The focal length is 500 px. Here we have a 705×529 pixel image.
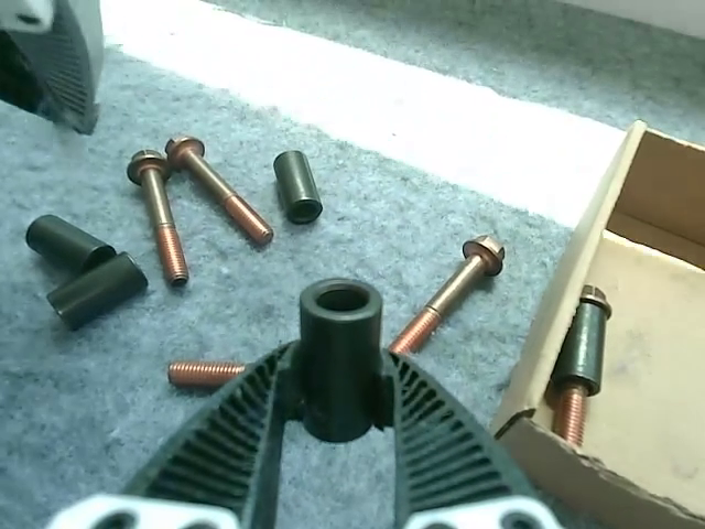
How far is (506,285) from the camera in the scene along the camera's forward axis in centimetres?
22.8

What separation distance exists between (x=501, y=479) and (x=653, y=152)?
0.199 meters

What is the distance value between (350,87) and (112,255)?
0.172 metres

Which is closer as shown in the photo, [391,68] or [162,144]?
[162,144]

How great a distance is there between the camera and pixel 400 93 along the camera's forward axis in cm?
30.7

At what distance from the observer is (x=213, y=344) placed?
0.666ft

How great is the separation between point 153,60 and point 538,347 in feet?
0.936

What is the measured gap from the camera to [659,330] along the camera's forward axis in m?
0.217

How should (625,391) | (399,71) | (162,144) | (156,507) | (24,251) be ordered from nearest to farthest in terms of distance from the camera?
1. (156,507)
2. (625,391)
3. (24,251)
4. (162,144)
5. (399,71)

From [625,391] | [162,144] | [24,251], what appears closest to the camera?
[625,391]

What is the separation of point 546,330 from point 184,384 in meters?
0.133

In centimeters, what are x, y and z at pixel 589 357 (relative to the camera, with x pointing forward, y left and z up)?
(18.9, -8.5, -3.5)

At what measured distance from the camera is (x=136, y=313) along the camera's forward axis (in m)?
0.209

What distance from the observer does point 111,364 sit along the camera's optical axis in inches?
7.70

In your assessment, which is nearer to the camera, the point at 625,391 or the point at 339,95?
the point at 625,391

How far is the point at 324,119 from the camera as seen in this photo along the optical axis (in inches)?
11.37

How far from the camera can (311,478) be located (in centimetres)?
17.5

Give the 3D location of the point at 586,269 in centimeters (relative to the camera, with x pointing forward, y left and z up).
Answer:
(17.0, -7.6, -0.1)

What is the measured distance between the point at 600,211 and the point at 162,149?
0.708ft

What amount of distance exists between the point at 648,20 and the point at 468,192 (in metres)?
0.241

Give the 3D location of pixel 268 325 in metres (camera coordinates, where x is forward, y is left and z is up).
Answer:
(0.209, 0.041, -0.025)

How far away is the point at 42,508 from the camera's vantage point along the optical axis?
16.5cm

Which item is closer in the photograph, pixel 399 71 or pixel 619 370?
pixel 619 370
